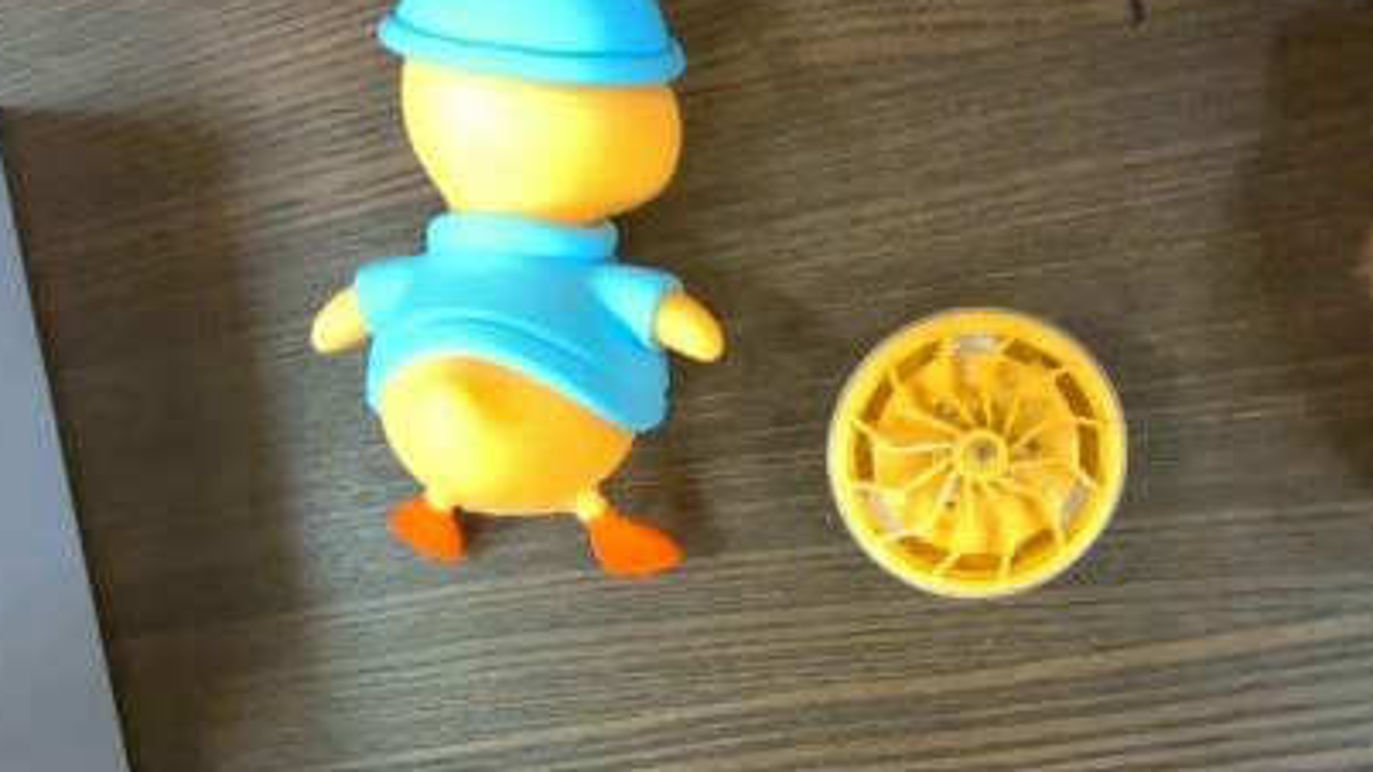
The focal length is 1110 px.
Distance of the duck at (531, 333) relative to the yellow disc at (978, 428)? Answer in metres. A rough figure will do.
Somewhere around 0.08m.
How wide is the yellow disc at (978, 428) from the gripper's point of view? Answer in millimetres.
Close to 52mm.
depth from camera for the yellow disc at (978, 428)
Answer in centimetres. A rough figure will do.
19cm, roughly.
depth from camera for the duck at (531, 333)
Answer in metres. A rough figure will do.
0.19m.
